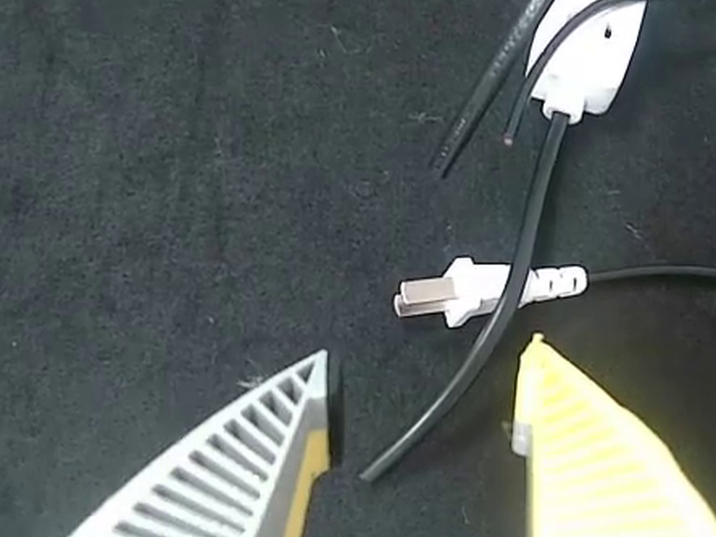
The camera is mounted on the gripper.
[INFO] point (120, 329) camera distance (centimeters): 21.3
[INFO] more distant: point (611, 370) or point (321, 39): point (321, 39)
[INFO] point (349, 421) z-depth (centimeters): 20.3
[INFO] point (121, 220) camera range (centimeters): 22.2
